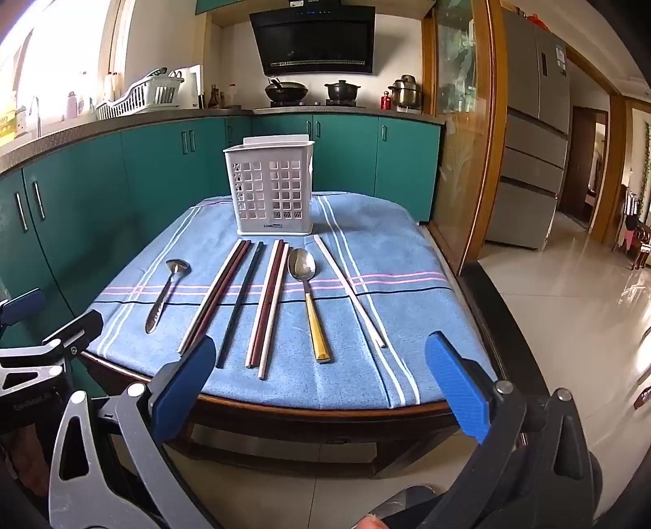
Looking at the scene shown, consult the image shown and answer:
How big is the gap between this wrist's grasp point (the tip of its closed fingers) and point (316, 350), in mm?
105

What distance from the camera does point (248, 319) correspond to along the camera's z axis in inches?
10.34

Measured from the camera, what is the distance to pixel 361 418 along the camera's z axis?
0.177m

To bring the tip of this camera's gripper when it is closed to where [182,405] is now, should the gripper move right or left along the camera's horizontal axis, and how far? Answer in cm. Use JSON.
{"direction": "left", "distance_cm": 5.3}

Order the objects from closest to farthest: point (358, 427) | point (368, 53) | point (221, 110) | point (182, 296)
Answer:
point (358, 427), point (182, 296), point (221, 110), point (368, 53)

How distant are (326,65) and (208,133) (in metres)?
1.225

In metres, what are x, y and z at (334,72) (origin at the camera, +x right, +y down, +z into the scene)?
(0.100, -1.566, 1.608)

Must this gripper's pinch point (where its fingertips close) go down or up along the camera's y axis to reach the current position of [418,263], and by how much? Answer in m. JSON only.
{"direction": "up", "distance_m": 0.038}

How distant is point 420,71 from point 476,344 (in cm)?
221.9

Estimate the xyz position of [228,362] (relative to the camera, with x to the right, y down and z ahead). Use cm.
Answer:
(-8.8, 9.3, 21.1)

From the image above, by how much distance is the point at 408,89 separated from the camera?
4.791 feet

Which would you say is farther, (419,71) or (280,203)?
(419,71)

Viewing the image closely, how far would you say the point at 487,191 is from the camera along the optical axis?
3.560 ft

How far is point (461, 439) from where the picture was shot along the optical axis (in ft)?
1.610

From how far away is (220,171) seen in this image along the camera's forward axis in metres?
1.197

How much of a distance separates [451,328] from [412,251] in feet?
0.559

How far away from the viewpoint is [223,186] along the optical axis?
1.264 m

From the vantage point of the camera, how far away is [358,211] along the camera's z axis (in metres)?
0.515

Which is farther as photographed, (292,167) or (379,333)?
(292,167)

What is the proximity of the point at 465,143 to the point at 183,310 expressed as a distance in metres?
1.415

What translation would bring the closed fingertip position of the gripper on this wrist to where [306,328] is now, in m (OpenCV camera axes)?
(-0.017, 0.030, 0.125)

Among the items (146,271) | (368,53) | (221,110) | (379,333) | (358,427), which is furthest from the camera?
(368,53)

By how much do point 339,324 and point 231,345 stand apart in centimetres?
11.4

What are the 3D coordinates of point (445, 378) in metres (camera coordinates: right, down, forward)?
(0.051, 0.047, 0.087)

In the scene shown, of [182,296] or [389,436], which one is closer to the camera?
[389,436]

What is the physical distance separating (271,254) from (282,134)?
1.405m

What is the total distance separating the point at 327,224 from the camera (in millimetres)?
476
